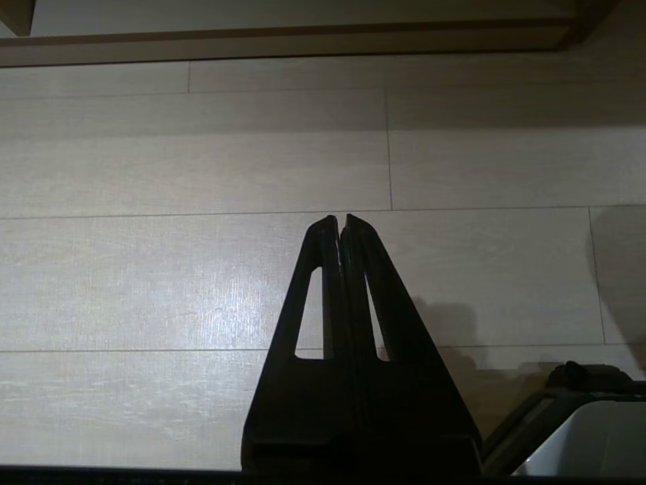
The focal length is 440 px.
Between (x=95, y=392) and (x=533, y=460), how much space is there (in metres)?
0.55

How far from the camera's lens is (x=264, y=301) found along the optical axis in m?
0.62

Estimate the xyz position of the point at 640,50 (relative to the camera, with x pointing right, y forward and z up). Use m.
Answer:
(0.483, 0.692, 0.292)

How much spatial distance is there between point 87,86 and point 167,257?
308 millimetres

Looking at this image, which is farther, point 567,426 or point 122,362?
point 122,362

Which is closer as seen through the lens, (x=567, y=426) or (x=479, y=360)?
(x=567, y=426)

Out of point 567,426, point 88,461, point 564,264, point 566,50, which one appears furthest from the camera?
point 566,50

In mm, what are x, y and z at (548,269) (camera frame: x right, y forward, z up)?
(317, 635, -38)

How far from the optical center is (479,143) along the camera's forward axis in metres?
0.67

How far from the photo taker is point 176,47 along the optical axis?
647mm

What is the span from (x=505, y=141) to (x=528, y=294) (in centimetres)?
22.7

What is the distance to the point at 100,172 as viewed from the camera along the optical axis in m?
0.65

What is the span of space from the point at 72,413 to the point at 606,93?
0.91m

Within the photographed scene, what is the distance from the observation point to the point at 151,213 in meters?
0.64

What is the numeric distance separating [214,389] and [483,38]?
0.63 metres

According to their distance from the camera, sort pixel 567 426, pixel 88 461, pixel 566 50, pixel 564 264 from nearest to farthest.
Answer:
pixel 567 426 → pixel 88 461 → pixel 564 264 → pixel 566 50

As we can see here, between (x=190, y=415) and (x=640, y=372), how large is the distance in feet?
2.01

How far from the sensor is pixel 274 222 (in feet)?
2.11

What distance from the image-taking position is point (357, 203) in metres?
0.65

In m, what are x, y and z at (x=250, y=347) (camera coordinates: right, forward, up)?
(-0.101, 0.610, -0.145)

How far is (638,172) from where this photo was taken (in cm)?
66.0

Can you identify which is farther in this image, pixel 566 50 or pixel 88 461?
pixel 566 50

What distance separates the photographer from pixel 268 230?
2.101 ft
